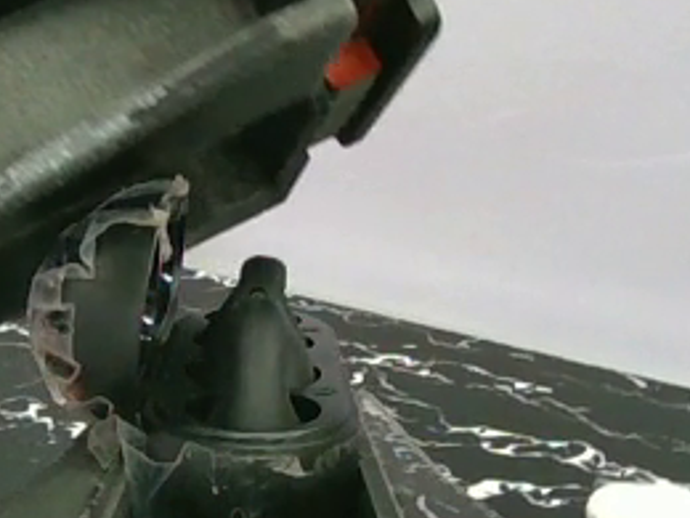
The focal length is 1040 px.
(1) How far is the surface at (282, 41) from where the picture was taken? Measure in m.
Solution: 0.10 m.
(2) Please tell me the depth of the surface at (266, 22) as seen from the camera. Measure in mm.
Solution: 105 mm.
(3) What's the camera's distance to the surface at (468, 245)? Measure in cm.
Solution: 88 cm.
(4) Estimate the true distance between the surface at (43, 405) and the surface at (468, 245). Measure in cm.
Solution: 37 cm.
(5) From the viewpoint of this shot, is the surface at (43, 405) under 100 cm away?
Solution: Yes.
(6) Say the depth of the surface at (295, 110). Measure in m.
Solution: 0.14 m.
